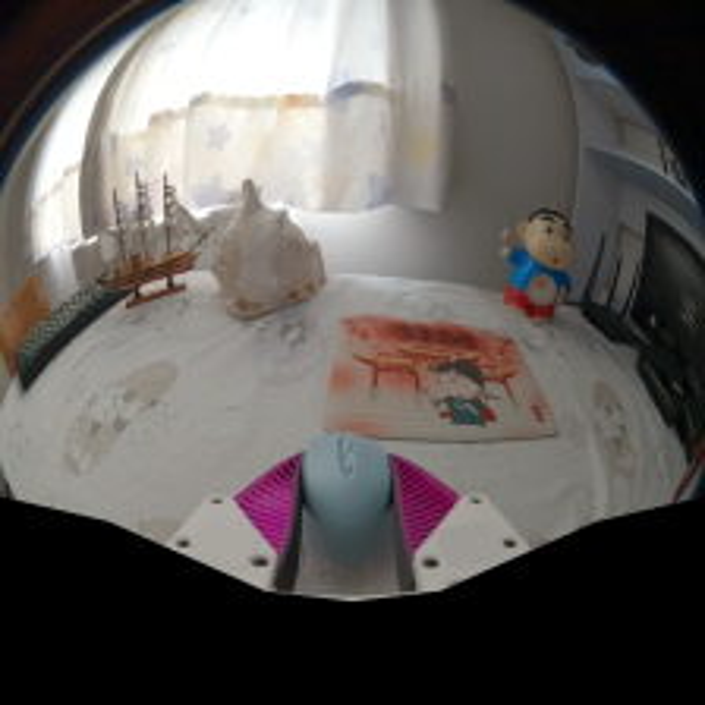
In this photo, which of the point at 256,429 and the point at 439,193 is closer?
the point at 256,429

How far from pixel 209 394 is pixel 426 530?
0.239 metres

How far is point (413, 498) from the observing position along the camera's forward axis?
10.4cm

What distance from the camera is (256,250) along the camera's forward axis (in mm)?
334

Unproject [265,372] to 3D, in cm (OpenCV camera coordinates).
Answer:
(-9.2, 2.3, 28.3)

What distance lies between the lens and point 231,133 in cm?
46.4

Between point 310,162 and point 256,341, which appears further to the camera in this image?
point 310,162

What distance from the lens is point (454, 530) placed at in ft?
0.250

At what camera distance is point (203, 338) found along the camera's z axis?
31.9 cm

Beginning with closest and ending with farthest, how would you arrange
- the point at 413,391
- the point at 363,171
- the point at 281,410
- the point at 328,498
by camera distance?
the point at 328,498 → the point at 281,410 → the point at 413,391 → the point at 363,171

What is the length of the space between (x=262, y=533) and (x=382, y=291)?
0.432 metres

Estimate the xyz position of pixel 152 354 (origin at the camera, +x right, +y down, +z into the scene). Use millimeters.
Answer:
(-255, 3, 283)

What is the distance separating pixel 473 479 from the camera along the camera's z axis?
0.647 feet

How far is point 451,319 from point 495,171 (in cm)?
50.2

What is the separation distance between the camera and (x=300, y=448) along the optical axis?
0.215m

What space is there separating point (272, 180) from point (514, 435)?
67.5 centimetres

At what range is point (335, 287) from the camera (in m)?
0.461

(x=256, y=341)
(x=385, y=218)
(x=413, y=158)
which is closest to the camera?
(x=256, y=341)

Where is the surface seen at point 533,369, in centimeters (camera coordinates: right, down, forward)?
(25.0, 2.5, 32.2)

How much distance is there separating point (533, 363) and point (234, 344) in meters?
0.404

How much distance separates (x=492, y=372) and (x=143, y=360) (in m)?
0.439

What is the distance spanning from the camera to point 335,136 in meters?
0.439

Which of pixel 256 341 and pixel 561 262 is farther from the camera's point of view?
pixel 561 262
